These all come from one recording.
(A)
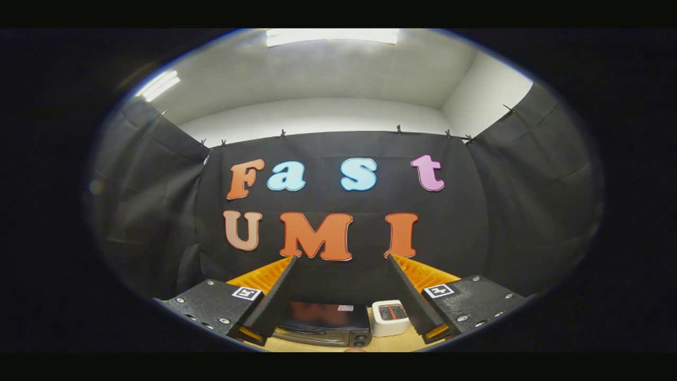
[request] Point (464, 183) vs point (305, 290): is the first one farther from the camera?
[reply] Yep
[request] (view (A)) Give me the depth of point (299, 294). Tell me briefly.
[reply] Its depth is about 24.4in.
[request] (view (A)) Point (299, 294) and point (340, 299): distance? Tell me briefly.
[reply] That's roughly 7.0in.
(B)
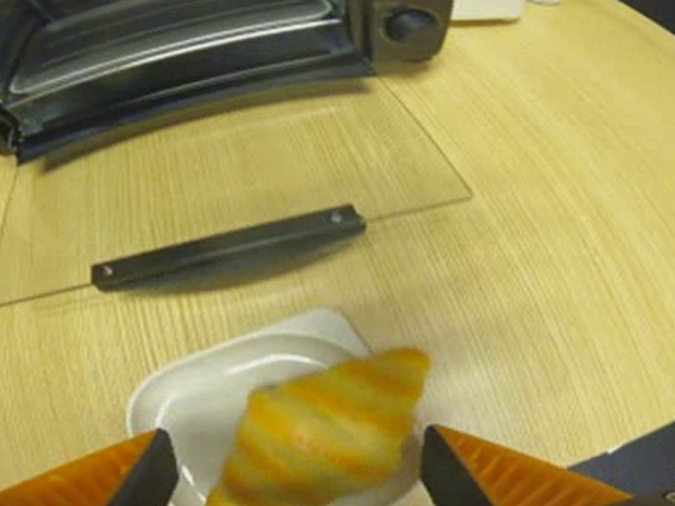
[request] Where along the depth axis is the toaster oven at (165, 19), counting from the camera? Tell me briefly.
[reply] 11.8in from the camera.
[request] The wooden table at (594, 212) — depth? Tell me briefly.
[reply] 11.7in or so.
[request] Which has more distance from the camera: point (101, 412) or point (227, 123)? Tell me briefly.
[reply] Point (227, 123), I'd say.
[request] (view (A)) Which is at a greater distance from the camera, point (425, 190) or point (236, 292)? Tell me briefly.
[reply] Point (425, 190), by depth.
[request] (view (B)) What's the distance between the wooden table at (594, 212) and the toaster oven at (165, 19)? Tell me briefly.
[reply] Close to 13.3in.
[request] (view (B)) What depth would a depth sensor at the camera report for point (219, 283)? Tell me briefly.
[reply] Roughly 10.9in.
